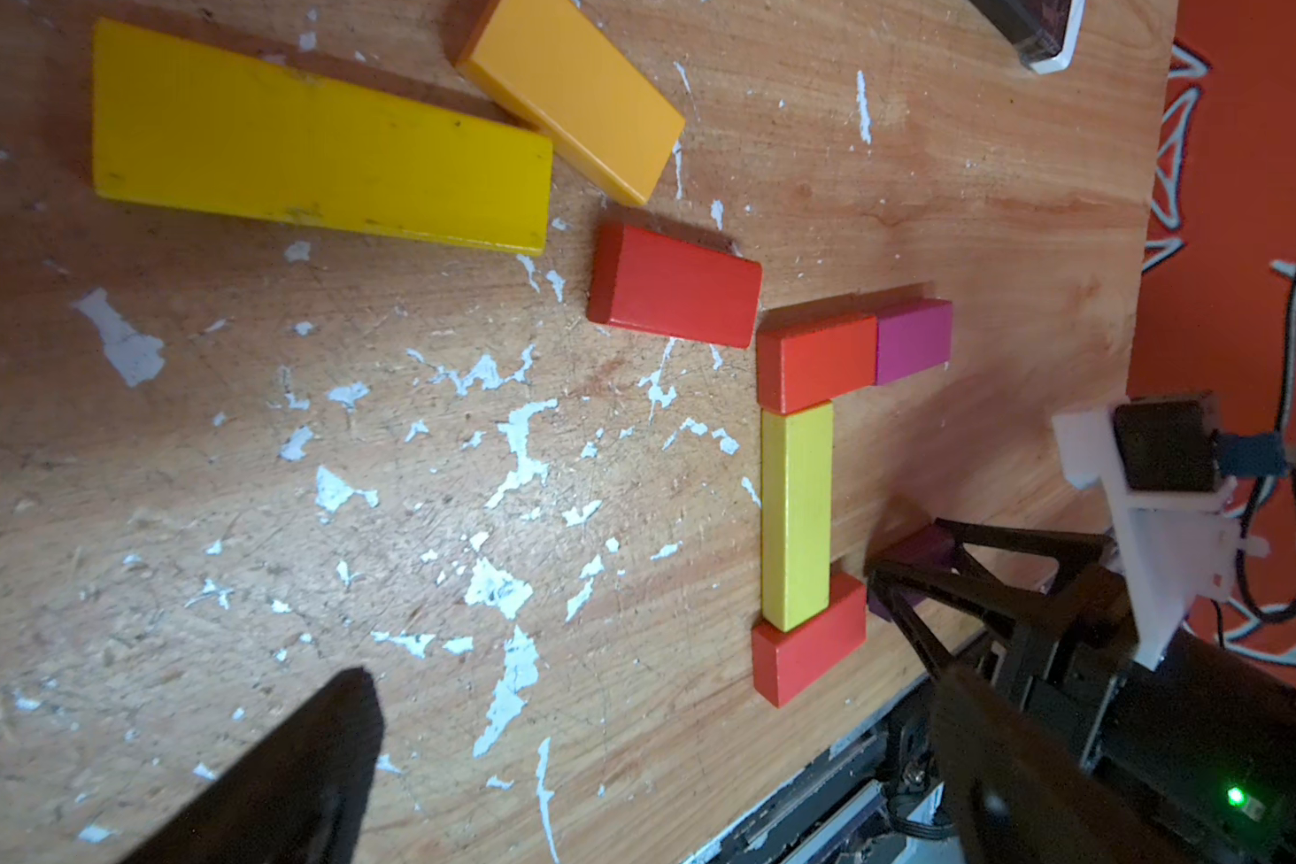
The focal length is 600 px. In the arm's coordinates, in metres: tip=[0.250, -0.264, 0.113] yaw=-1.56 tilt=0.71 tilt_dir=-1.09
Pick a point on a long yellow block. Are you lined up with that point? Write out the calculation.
Long yellow block: pixel (794, 435)
Spot straight below the gripper: (451, 502)
Error right in the picture ≈ 0.129 m
Error up in the picture ≈ 0.000 m
Picture right, in the arm's axes = (cos(yaw), sin(yaw)) = (cos(-1.56), sin(-1.56)) = (0.011, -1.000)
Picture up, in the arm's axes = (-sin(yaw), cos(yaw)) = (1.000, 0.011)
Move = error right * picture right + error up * picture up = 0.129 * (0.011, -1.000) + 0.000 * (1.000, 0.011) = (0.001, -0.129) m
Goal = tip + move = (0.250, -0.264) + (0.001, -0.129) = (0.251, -0.393) m
Length of the move = sqrt(0.001^2 + (-0.129)^2) = 0.129 m
Lined up (within 0.02 m)? 0.129 >= 0.02, so no
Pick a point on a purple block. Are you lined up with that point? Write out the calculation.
Purple block: pixel (912, 324)
Spot straight below the gripper: (451, 502)
Error right in the picture ≈ 0.203 m
Error up in the picture ≈ 0.036 m
Picture right, in the arm's axes = (cos(yaw), sin(yaw)) = (cos(-1.56), sin(-1.56)) = (0.011, -1.000)
Picture up, in the arm's axes = (-sin(yaw), cos(yaw)) = (1.000, 0.011)
Move = error right * picture right + error up * picture up = 0.203 * (0.011, -1.000) + 0.036 * (1.000, 0.011) = (0.038, -0.203) m
Goal = tip + move = (0.250, -0.264) + (0.038, -0.203) = (0.288, -0.467) m
Length of the move = sqrt(0.038^2 + (-0.203)^2) = 0.207 m
Lined up (within 0.02 m)? 0.207 >= 0.02, so no
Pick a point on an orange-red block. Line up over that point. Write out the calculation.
Orange-red block: pixel (794, 656)
Spot straight below the gripper: (451, 502)
Error right in the picture ≈ 0.135 m
Error up in the picture ≈ -0.092 m
Picture right, in the arm's axes = (cos(yaw), sin(yaw)) = (cos(-1.56), sin(-1.56)) = (0.011, -1.000)
Picture up, in the arm's axes = (-sin(yaw), cos(yaw)) = (1.000, 0.011)
Move = error right * picture right + error up * picture up = 0.135 * (0.011, -1.000) + (-0.092) * (1.000, 0.011) = (-0.091, -0.136) m
Goal = tip + move = (0.250, -0.264) + (-0.091, -0.136) = (0.159, -0.400) m
Length of the move = sqrt((-0.091)^2 + (-0.136)^2) = 0.164 m
Lined up before moving (within 0.02 m)? 0.164 >= 0.02, so no
